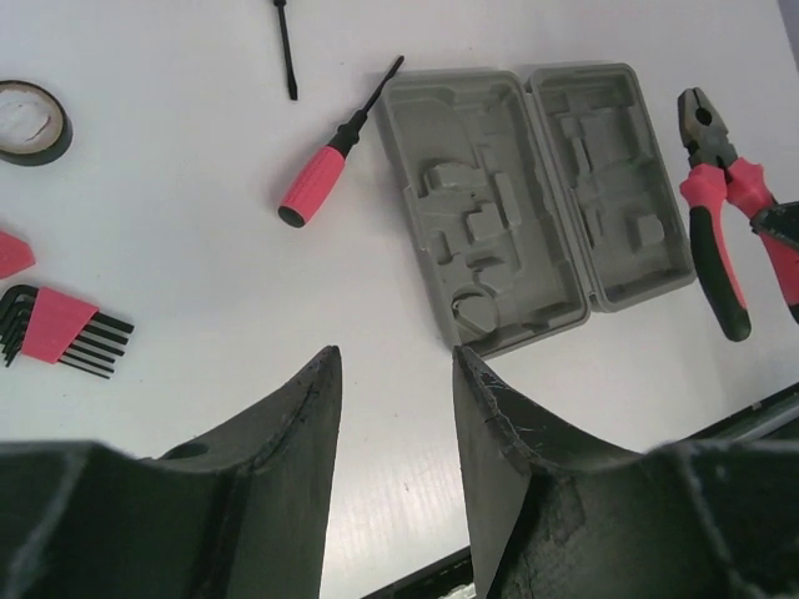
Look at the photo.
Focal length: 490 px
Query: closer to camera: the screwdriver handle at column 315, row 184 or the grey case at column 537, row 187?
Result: It looks like the screwdriver handle is nearer.
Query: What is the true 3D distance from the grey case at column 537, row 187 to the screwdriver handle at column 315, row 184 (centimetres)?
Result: ~17.6cm
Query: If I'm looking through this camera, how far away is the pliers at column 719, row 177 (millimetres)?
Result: Close to 289mm.
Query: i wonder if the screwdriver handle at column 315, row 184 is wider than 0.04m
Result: No
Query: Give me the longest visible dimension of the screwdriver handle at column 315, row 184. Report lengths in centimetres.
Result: Maybe 5.7cm.
